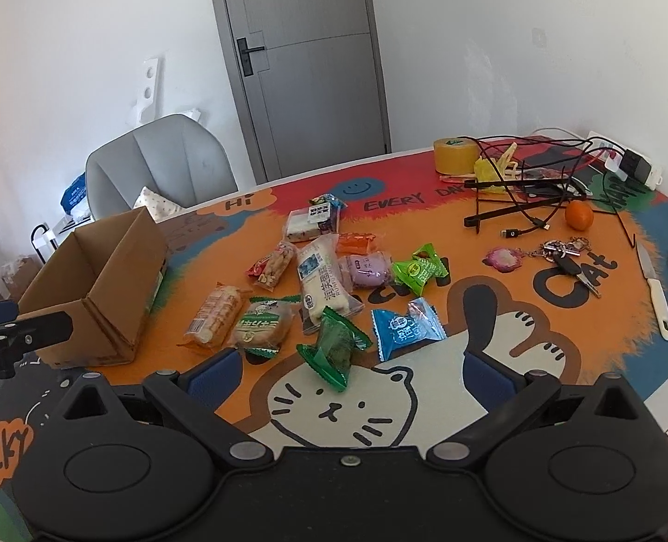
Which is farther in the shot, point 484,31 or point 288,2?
point 288,2

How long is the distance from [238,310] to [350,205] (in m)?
0.251

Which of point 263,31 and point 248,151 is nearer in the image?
point 263,31

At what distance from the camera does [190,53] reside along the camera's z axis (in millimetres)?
1520

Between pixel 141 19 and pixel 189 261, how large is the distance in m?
1.832

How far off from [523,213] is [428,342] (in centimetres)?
25.5

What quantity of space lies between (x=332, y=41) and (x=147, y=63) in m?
1.058

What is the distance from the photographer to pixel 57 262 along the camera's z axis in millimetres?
382

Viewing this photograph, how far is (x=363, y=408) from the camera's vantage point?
257mm

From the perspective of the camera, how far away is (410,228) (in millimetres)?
449

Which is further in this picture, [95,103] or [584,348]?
[95,103]

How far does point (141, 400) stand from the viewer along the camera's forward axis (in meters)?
0.078

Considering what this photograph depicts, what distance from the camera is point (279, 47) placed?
1619 millimetres

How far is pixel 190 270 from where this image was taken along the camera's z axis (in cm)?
46.4

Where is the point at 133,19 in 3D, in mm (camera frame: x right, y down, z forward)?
(-1146, -1393, 1301)

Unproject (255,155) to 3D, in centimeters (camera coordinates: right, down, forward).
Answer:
(-47.3, -68.7, 195.4)

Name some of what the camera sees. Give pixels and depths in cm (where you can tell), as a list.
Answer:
- blue sachet [405, 328]: 27.8 cm
- biscuit sleeve [213, 317]: 33.5 cm
- green-labelled bun [261, 326]: 31.6 cm
- knife [654, 286]
- purple bun [368, 269]: 35.2 cm
- long white packet [323, 281]: 33.9 cm

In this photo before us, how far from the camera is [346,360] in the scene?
277 mm
